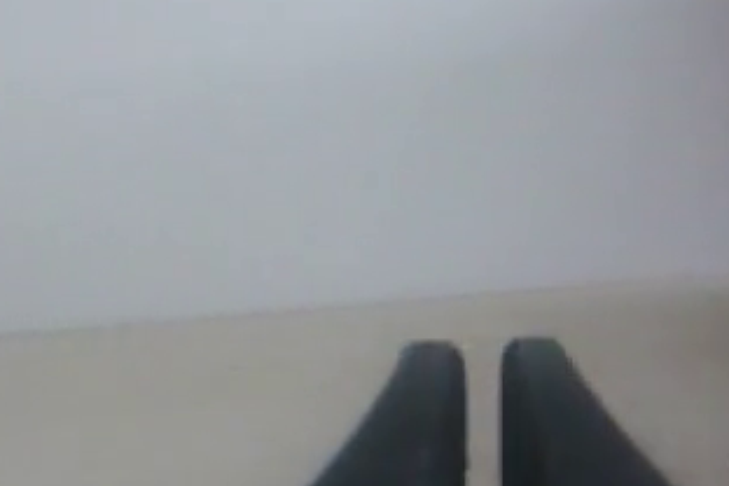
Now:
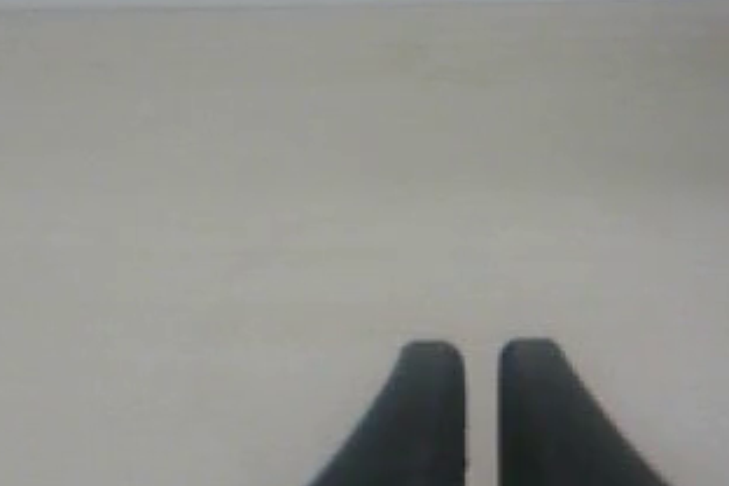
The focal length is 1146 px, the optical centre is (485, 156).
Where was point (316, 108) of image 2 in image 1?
[147, 457]
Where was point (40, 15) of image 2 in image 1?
out of view
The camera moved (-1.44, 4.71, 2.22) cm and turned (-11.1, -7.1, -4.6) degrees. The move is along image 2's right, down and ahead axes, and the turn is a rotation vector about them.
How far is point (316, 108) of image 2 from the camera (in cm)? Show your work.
In image 1: (147, 457)
Lens distortion: small
Corrected for the turn = (147, 457) rotated by (11.1, 7.1, 4.6) degrees = (291, 203)
Shift in y = 203 - 108 = 95 px
Pixels from centre = 203 - 156 = 47 px
Depth = (focal length * move down - pixels from centre * move ahead) / shift = (1146 * 4.71 - 47 * 2.22) / 95 = (5397.66 - 104.34) / 95 = 5293.32 / 95 = 55.7 cm
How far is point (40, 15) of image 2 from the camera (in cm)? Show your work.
In image 1: out of view, so can't triangulate
Estimated depth ~ 68.7 cm
